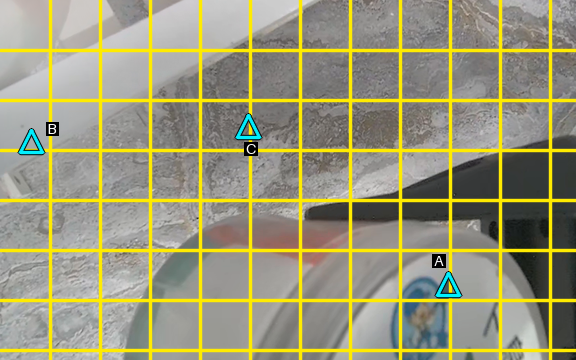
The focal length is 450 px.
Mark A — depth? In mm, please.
94 millimeters.

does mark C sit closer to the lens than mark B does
No.

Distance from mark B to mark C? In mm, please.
164 millimeters.

